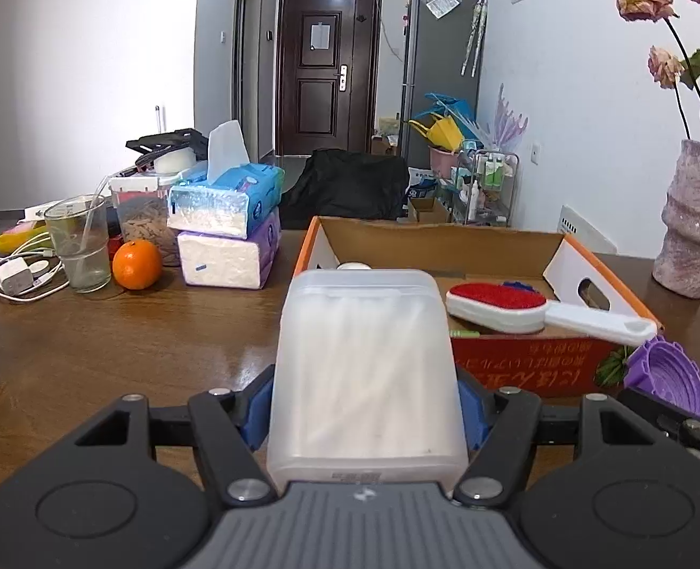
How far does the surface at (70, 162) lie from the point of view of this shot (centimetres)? About 247.6 cm from the camera.
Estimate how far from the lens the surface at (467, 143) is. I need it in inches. Approximately 84.0 in.
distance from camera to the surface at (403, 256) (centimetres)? 48.3 cm.
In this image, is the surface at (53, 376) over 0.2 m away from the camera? Yes.
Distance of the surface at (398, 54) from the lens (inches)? Its depth is about 153.0 in.
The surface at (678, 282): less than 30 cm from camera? No.
